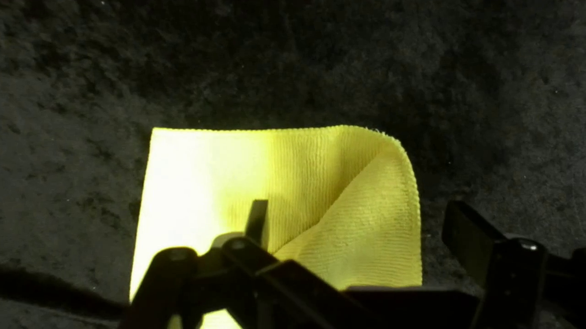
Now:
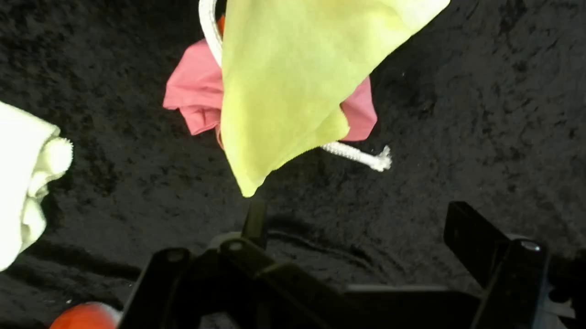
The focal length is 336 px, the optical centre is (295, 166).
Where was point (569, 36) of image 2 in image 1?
out of view
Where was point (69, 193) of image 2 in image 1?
out of view
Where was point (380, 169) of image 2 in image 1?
out of view
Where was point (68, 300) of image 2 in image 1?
out of view
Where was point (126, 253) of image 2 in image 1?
out of view
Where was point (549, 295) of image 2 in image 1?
on the gripper
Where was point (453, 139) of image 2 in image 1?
out of view
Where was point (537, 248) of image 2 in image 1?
on the gripper
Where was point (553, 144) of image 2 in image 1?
out of view
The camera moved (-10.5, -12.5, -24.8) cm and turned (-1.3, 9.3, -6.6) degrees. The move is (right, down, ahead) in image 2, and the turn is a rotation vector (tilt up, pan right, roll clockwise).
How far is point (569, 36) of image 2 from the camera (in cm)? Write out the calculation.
Match in image 1: out of view, so can't triangulate
Depth ≈ 39.1 cm
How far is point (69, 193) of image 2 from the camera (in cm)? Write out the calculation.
Match in image 1: out of view, so can't triangulate
Depth ≈ 36.9 cm
